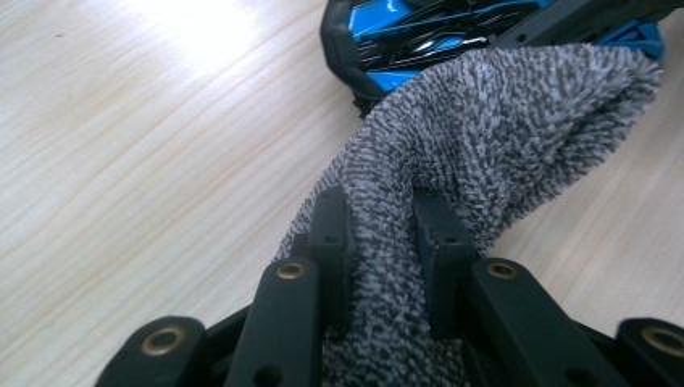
Of the two, point column 531, row 253 and point column 591, row 86, the farther is point column 531, row 253.
In this photo, of point column 37, row 105 and point column 439, row 58, the more distant one is point column 37, row 105.
Along the camera's viewing axis, point column 142, row 137 is seventeen centimetres out.
Point column 536, row 121 and point column 623, row 20 differ in depth, and the closer of them is point column 536, row 121.
The vector from point column 531, row 253 to point column 536, row 121 has a length of eight centimetres.
